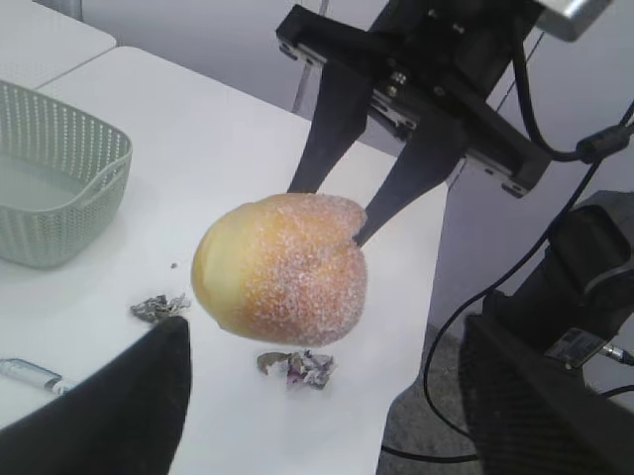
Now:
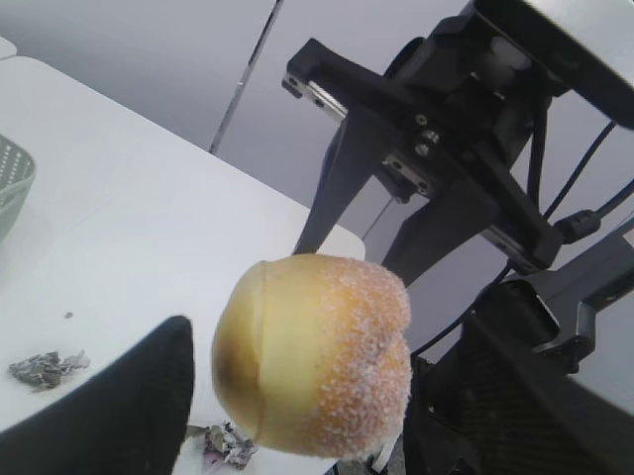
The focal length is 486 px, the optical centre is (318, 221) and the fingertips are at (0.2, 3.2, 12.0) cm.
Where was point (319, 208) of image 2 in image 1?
[307, 154]
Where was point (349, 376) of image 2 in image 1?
[270, 277]
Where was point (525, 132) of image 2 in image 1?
[503, 58]
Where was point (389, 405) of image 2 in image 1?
[322, 301]
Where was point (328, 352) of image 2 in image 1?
[251, 260]
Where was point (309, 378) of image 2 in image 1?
[236, 278]
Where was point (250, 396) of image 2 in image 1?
[205, 295]
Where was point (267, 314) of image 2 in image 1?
[215, 237]
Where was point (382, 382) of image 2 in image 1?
[316, 285]
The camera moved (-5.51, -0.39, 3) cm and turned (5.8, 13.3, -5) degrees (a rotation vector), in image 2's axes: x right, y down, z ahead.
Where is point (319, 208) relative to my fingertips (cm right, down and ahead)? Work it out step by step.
Match in image 1: (307, 154)
Lens distortion: small
Corrected for the turn = (307, 154) rotated by (-5.8, -13.3, 5) degrees = (196, 197)
Shift in x = 196 - 319 = -123 px
Pixels from centre = 196 - 318 = -122 px
Depth = (focal length * move right - pixels from centre * move ahead) / shift = (486 * (-5.51) - (-122) * 3) / (-123) = (-2677.86 - (-366)) / (-123) = -2311.86 / (-123) = 18.8 cm
Right of the camera = (x - centre x) * depth / focal length = (319 - 318) * 18.8 / 486 = 0.0 cm
Down from the camera = (y - centre y) * depth / focal length = (208 - 221) * 18.8 / 486 = -0.5 cm
From the fingertips = (right, down, depth) - fingertips = (0.0, -0.5, 18.8) - (0.2, 3.2, 12.0) = (-0.2, -3.7, 6.8) cm
Would closing now pinch that exact spot? no
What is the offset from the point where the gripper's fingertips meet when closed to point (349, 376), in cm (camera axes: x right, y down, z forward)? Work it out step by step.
Match in image 1: (270, 277)
Lens distortion: small
Corrected for the turn = (270, 277) rotated by (-5.8, -13.3, 5) degrees = (142, 322)
Shift in x = 142 - 349 = -207 px
Pixels from centre = 142 - 318 = -176 px
Depth = (focal length * move right - pixels from centre * move ahead) / shift = (486 * (-5.51) - (-176) * 3) / (-207) = (-2677.86 - (-528)) / (-207) = -2149.86 / (-207) = 10.4 cm
Right of the camera = (x - centre x) * depth / focal length = (349 - 318) * 10.4 / 486 = 0.7 cm
Down from the camera = (y - centre y) * depth / focal length = (376 - 221) * 10.4 / 486 = 3.3 cm
From the fingertips = (right, down, depth) - fingertips = (0.7, 3.3, 10.4) - (0.2, 3.2, 12.0) = (0.5, 0.1, -1.6) cm
Would closing now pinch that exact spot? yes
